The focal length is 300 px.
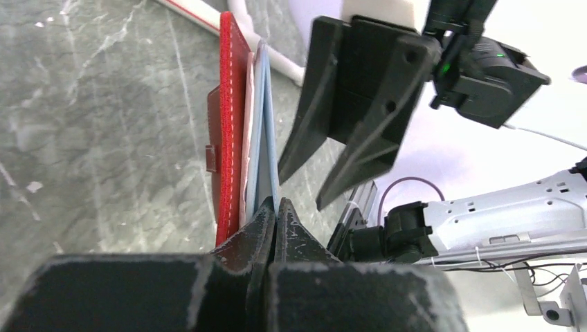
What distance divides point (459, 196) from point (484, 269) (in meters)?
0.196

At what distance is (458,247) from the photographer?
447 mm

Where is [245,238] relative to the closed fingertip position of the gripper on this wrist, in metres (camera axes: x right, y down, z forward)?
(-0.008, 0.004, -0.058)

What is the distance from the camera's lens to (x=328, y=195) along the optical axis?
202mm

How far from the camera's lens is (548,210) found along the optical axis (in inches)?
14.66

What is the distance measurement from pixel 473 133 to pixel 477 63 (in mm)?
461

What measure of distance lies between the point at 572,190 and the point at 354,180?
0.330 m

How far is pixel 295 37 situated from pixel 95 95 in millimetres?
483

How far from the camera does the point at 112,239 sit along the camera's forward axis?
0.708ft

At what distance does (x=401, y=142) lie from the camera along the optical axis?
22.6cm

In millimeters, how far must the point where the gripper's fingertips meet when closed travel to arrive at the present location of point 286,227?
49

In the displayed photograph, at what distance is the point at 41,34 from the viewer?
215 mm

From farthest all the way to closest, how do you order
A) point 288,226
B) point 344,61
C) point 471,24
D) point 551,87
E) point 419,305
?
point 551,87 > point 471,24 > point 344,61 > point 288,226 > point 419,305

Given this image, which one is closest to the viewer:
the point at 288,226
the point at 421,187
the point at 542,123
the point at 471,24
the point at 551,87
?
the point at 288,226

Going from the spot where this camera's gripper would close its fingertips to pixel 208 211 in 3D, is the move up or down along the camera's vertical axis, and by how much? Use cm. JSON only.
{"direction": "down", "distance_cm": 2.6}

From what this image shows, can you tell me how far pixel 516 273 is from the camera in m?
0.739

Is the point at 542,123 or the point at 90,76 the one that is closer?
the point at 90,76

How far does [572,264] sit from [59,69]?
96.3 cm

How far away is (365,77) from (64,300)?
0.219 metres

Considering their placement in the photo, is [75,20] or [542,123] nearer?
[75,20]

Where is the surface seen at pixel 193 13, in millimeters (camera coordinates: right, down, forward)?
(-113, -175, 336)

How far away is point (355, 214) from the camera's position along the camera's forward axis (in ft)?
1.998

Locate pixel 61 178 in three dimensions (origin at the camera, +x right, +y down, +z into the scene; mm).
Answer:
(-156, 7, 200)

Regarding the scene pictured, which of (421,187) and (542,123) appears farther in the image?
(421,187)

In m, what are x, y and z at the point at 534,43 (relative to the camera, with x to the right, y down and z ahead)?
(0.456, -0.234, 0.557)

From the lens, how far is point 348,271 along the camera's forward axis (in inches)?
1.30

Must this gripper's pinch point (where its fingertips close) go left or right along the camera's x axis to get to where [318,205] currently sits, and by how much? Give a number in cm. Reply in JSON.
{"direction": "right", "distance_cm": 2.4}
